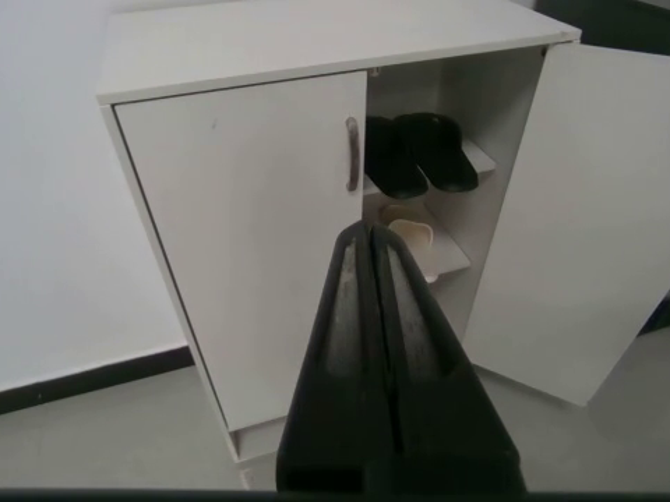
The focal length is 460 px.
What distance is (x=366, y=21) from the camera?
20.69 inches

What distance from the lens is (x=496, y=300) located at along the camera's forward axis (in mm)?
794

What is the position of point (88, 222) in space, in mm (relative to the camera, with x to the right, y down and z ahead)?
(-416, -48, 771)

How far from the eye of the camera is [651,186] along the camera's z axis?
1.886ft

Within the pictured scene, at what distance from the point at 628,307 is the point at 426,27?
506mm

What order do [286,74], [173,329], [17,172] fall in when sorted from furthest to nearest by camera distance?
[173,329] > [17,172] > [286,74]

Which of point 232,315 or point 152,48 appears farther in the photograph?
point 232,315

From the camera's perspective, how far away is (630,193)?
0.59 metres

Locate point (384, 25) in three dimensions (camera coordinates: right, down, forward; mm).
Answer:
(55, -253, 519)

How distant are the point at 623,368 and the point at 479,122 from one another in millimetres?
761

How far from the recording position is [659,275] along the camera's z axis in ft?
2.09

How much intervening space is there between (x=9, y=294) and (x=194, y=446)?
17.95 inches

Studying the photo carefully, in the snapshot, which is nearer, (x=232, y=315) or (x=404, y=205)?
(x=232, y=315)

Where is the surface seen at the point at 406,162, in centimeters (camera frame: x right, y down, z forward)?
(10.5, -13.0, 67.8)

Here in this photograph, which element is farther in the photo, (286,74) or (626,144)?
(626,144)

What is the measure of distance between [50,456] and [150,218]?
0.75 m

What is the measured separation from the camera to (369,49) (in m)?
0.46

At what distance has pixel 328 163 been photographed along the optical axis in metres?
0.51

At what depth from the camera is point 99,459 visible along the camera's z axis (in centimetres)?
91.9

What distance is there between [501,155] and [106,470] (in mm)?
936

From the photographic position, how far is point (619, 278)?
2.191 feet

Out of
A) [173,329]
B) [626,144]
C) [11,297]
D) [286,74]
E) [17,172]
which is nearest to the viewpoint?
[286,74]

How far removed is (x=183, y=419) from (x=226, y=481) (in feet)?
0.59
